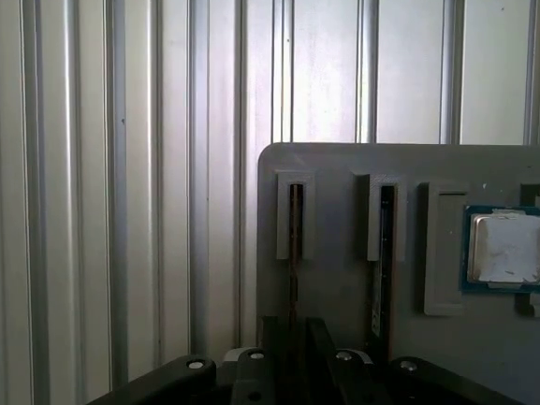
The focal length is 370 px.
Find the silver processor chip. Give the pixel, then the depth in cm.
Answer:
[506, 250], 15.5 cm

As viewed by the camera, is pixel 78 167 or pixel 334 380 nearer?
pixel 334 380

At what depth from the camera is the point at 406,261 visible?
16.6 cm

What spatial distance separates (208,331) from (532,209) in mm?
155

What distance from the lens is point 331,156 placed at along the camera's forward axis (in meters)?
0.17

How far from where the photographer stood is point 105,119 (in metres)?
0.17

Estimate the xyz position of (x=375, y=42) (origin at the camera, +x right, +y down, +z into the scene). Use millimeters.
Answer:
(49, -74, 174)

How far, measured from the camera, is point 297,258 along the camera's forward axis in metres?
0.16

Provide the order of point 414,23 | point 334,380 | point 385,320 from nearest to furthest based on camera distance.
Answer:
point 334,380 < point 385,320 < point 414,23

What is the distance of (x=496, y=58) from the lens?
172 millimetres

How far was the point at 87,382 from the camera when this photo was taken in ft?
0.58

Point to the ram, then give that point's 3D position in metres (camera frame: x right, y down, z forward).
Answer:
(295, 233), at (0.011, 0.013, 0.159)

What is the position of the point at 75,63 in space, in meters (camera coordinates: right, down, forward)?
(-0.092, -0.066, 0.175)

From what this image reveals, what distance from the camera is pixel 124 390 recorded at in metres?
0.09

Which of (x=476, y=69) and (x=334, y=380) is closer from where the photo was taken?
(x=334, y=380)

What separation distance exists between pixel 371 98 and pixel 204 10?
88 millimetres

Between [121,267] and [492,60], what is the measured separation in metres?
0.20

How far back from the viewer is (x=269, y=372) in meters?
0.10

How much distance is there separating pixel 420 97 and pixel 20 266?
0.681ft
